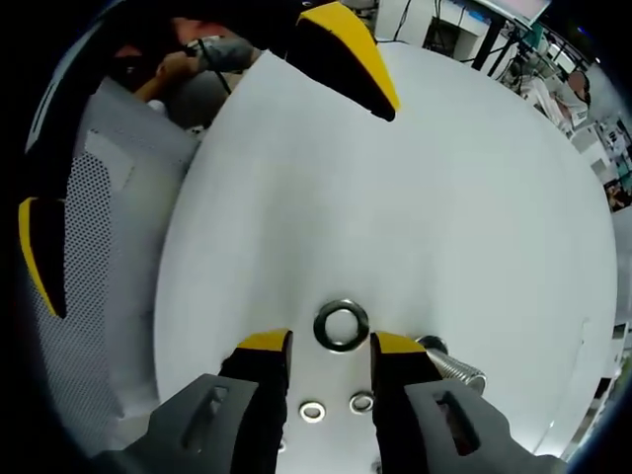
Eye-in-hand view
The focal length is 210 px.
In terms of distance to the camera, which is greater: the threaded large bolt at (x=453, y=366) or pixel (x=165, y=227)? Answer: Pixel (x=165, y=227)
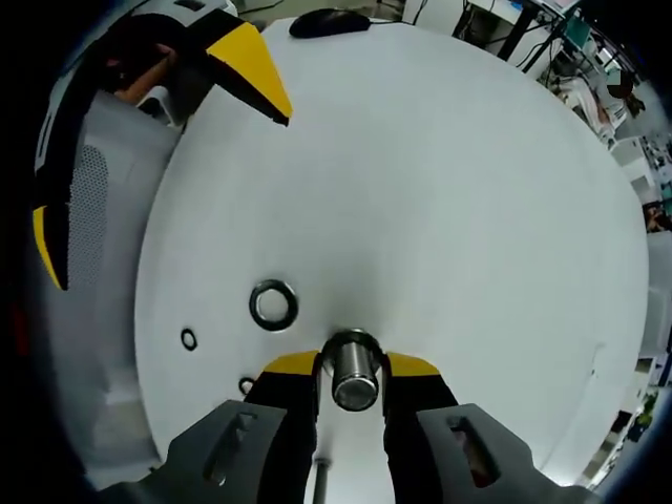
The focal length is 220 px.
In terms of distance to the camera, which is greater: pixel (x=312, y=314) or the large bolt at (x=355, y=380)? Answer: Pixel (x=312, y=314)
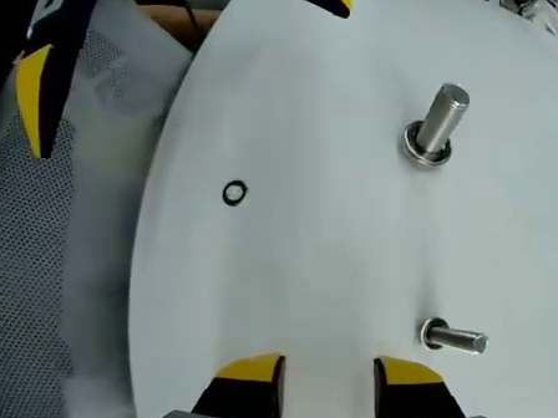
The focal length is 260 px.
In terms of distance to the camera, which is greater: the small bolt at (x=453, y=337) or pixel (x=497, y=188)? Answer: Pixel (x=497, y=188)
